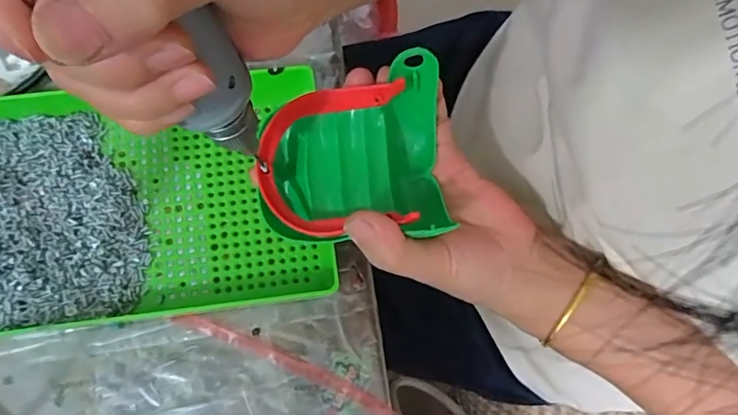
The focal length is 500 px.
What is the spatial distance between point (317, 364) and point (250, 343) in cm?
4.4

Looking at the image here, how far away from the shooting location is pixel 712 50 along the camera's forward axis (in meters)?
0.190

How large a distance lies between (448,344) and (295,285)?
20.1cm

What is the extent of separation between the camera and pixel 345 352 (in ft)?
1.030

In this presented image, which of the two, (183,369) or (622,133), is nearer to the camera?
(622,133)

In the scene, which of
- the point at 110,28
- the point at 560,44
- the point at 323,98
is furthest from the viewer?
the point at 560,44

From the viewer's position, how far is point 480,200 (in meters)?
0.280

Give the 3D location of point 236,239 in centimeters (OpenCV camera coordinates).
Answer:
(-8.5, 2.0, 31.3)

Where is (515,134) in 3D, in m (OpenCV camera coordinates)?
(0.095, -0.047, 0.328)

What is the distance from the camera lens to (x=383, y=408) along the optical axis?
0.306 m

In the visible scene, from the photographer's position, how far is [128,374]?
29.9 centimetres

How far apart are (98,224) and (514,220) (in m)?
0.250

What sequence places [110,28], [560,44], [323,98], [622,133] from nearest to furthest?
[110,28] → [622,133] → [323,98] → [560,44]

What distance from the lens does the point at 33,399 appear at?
29.2 centimetres

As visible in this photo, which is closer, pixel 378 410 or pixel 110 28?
pixel 110 28

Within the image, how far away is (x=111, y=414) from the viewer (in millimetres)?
292

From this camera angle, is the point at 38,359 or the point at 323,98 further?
the point at 38,359

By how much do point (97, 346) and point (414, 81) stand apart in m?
0.248

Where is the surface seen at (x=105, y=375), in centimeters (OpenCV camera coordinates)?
(-16.3, 10.3, 29.8)

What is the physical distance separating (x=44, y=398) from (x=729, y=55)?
0.384 meters

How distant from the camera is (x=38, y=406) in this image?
0.291m

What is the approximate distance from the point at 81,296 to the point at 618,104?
30.5 centimetres

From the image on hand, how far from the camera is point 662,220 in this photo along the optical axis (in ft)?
0.696
